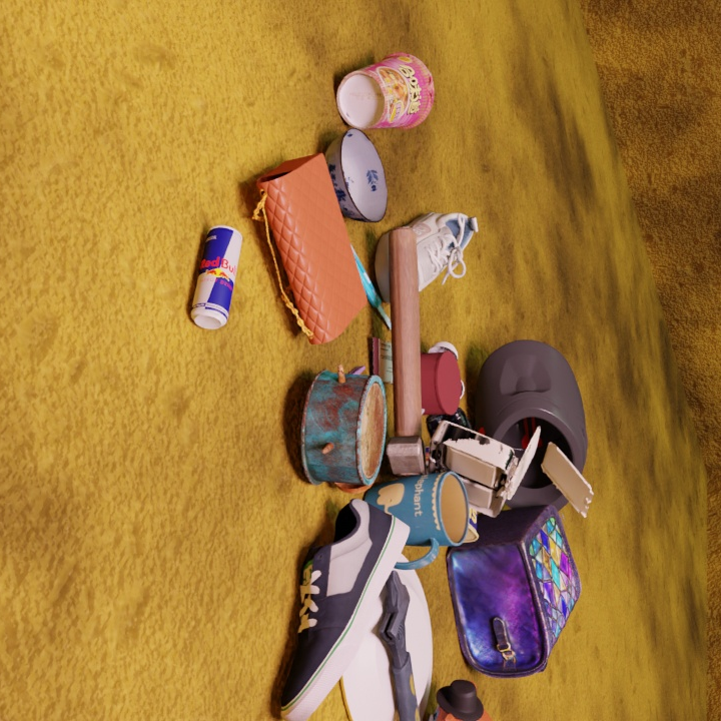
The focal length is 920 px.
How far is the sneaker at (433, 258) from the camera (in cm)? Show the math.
Edges: (373, 266), (478, 229)
Actual size across the view ≈ 14.8 cm
Size in the image = √((478 − 373)² + (266 − 229)²) = 111 px
Depth = focal length × actual size / size in the image = 920 × 14.8 / 111 = 122.7 cm
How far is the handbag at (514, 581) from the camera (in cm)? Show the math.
Edges: (513, 508), (513, 677)
Actual size across the view ≈ 23.8 cm
Size in the image = 677 − 508 = 169 px
Depth = focal length × actual size / size in the image = 920 × 23.8 / 169 = 129.6 cm
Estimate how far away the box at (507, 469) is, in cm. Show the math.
Edges: (428, 466), (585, 478)
Actual size across the view ≈ 18.5 cm
Size in the image = √((585 − 428)² + (478 − 466)²) = 157 px
Depth = focal length × actual size / size in the image = 920 × 18.5 / 157 = 108.4 cm
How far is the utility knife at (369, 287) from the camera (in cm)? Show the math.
Edges: (351, 249), (391, 328)
Actual size across the view ≈ 10.9 cm
Size in the image = √((391 − 351)² + (328 − 249)²) = 89 px
Depth = focal length × actual size / size in the image = 920 × 10.9 / 89 = 112.7 cm
